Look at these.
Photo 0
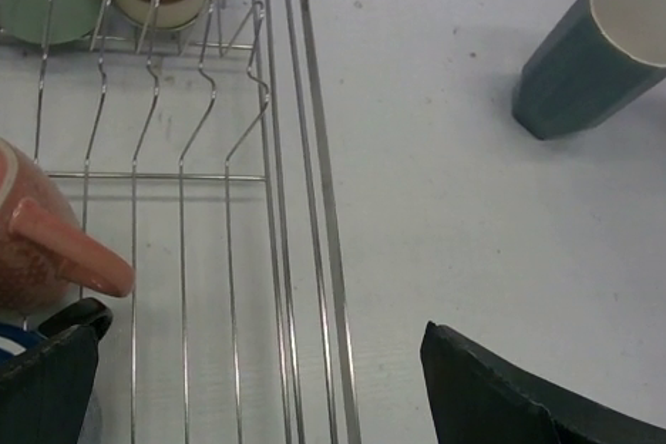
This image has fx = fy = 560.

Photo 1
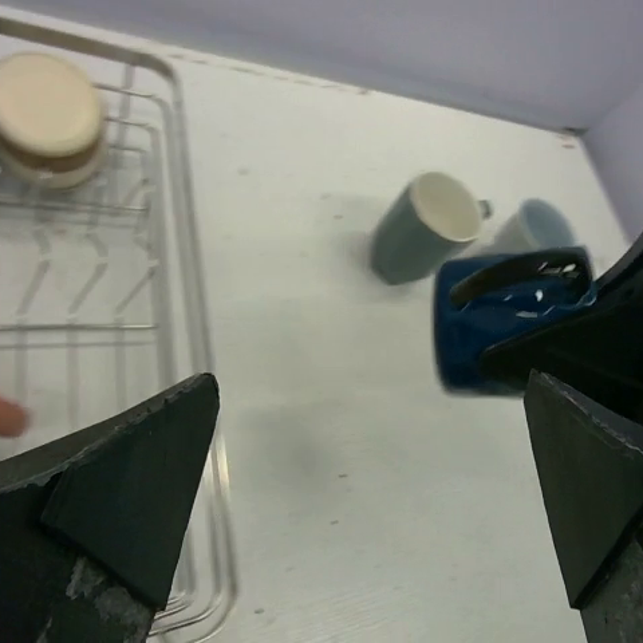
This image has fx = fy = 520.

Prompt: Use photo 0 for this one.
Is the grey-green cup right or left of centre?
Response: Right.

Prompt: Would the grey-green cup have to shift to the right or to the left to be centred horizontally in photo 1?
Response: Left.

